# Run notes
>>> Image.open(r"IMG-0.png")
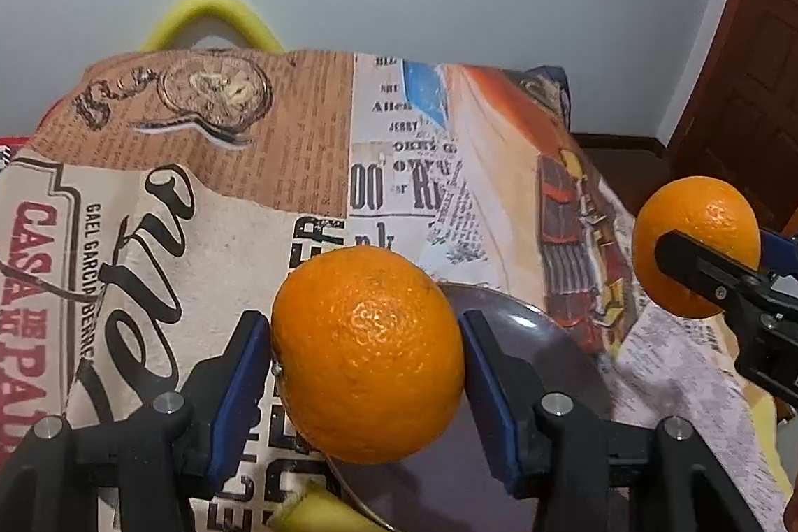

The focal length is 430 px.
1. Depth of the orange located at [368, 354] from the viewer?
3.7 inches.
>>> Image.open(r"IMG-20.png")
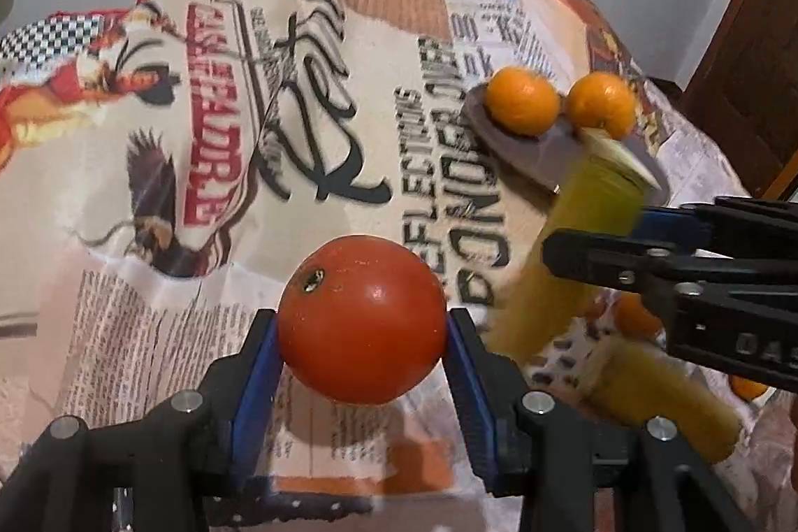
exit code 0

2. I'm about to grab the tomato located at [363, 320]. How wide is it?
Around 1.8 inches across.
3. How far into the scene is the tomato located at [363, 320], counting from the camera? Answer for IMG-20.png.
Depth: 4.0 inches.
